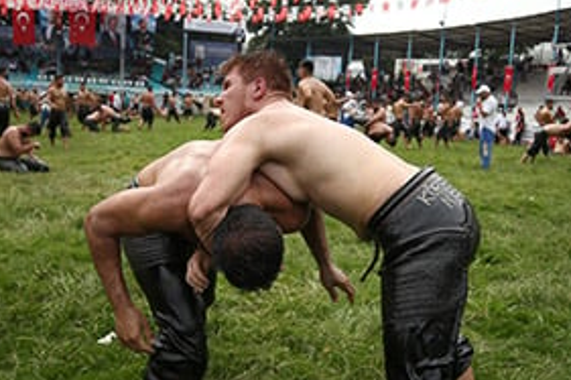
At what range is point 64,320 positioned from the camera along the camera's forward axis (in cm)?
344

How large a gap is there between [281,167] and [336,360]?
57.8 inches

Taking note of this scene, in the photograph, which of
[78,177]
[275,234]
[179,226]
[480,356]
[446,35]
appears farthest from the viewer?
[446,35]

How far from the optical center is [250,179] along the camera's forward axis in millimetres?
2105

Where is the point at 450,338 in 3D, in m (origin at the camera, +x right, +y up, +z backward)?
(0.55, -0.50, -1.80)

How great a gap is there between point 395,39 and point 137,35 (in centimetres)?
2183

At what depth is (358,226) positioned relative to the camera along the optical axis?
2.01 metres

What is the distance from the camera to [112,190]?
7515 millimetres

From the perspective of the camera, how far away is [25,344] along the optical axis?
3.12 m

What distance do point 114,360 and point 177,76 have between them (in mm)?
45745

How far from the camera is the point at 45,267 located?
4.26 meters

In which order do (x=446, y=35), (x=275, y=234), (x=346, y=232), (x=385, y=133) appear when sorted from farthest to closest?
(x=446, y=35)
(x=385, y=133)
(x=346, y=232)
(x=275, y=234)

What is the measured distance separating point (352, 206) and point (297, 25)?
52.0 meters

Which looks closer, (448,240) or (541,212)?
(448,240)

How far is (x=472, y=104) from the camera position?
3029 cm

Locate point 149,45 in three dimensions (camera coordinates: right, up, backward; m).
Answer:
(-11.20, 11.85, -47.30)

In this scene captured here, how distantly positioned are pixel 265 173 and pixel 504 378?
5.83ft

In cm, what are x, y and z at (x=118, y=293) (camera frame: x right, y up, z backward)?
(-64, -41, -214)

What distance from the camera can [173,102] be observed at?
25129 mm

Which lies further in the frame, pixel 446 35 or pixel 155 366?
pixel 446 35

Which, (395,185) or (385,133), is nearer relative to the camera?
(395,185)

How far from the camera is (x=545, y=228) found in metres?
6.21

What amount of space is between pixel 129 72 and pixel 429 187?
46.4 meters
